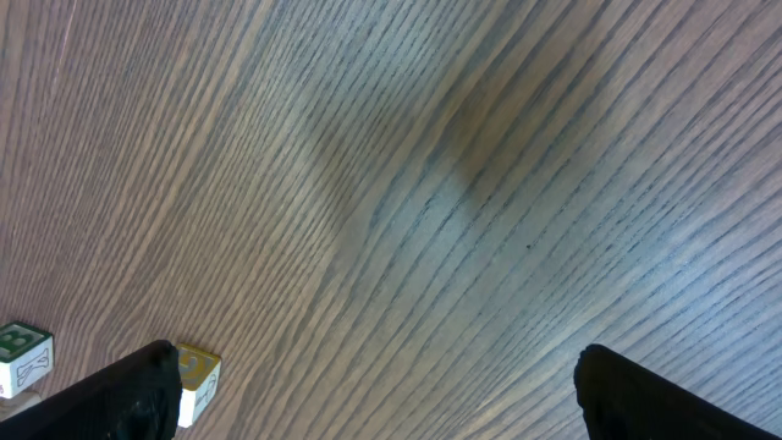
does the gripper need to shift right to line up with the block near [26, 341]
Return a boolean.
False
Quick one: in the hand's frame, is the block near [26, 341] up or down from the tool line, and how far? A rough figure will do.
You'd move 11cm down.
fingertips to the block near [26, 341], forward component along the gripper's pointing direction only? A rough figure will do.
13cm ahead.
